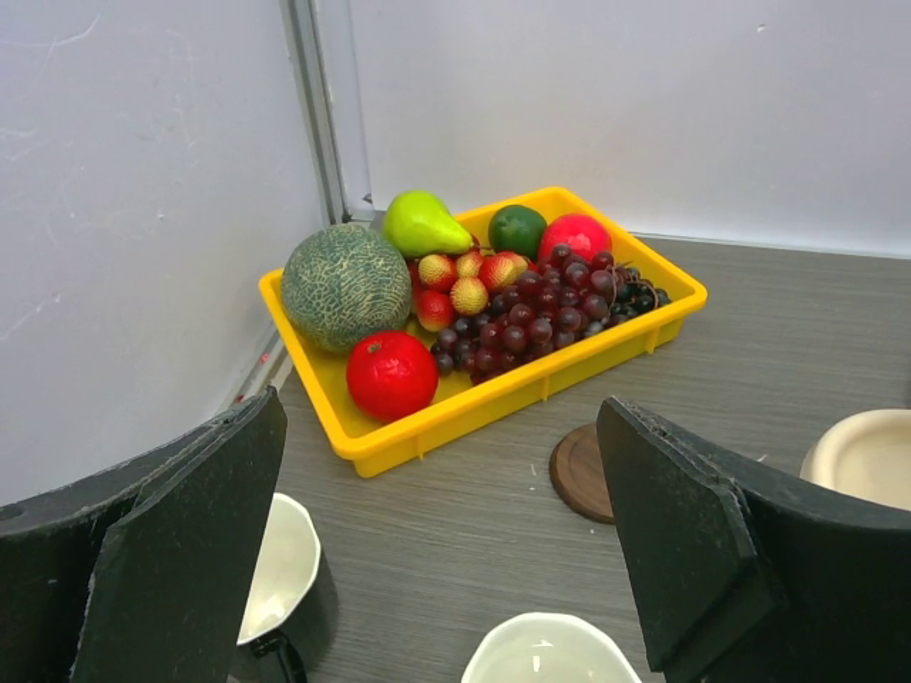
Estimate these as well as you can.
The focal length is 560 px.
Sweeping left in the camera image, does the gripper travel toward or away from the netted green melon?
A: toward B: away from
A: toward

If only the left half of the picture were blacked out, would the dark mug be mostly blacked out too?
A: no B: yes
B: yes

